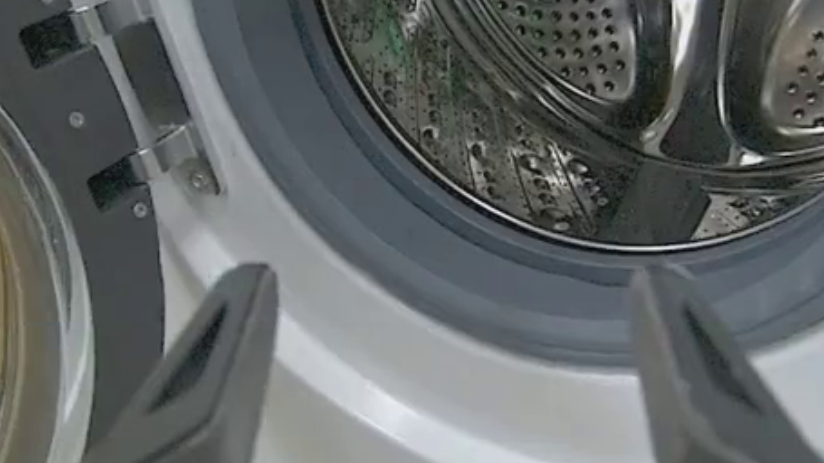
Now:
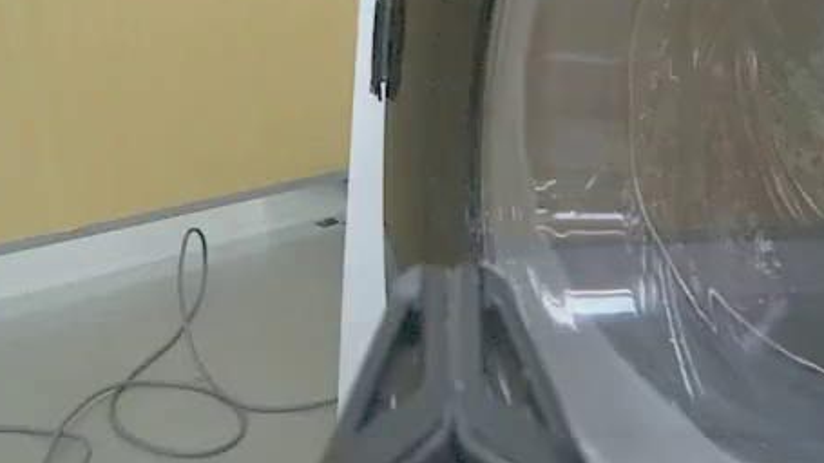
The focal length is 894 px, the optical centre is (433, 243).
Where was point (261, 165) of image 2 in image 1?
hidden
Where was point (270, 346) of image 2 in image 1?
out of view
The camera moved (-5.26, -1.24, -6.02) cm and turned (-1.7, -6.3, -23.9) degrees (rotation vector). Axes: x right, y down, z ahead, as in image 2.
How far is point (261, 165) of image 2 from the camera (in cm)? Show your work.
Same point in image 1: hidden, so can't triangulate
Depth ≈ 128.8 cm
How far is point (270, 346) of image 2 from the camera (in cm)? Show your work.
Same point in image 1: out of view, so can't triangulate
Depth ≈ 106.5 cm
